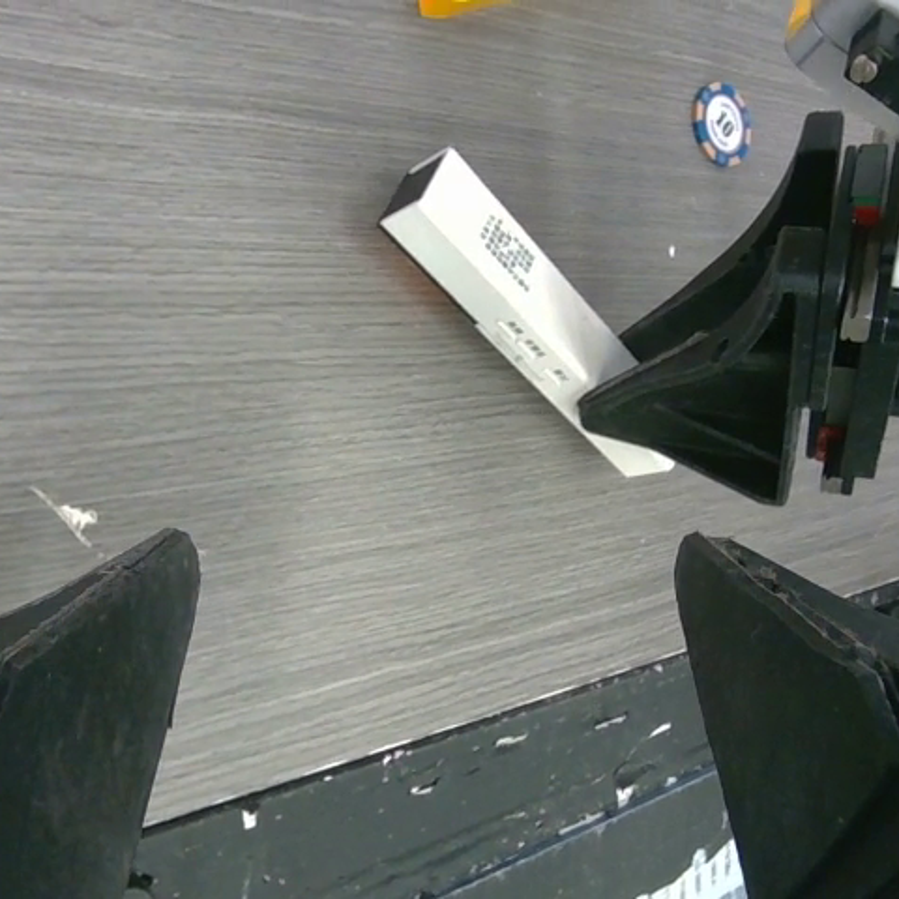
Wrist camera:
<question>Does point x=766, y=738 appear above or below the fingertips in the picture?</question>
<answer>In the picture, point x=766, y=738 is below the fingertips.</answer>
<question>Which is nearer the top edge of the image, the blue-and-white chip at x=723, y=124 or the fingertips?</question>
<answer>The blue-and-white chip at x=723, y=124 is nearer the top of the image than the fingertips.</answer>
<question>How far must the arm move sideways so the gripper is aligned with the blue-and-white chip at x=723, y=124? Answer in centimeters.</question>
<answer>It comes to 13.0 centimeters right.</answer>
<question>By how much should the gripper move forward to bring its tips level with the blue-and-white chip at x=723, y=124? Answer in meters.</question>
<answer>About 0.293 meters along the axis.</answer>
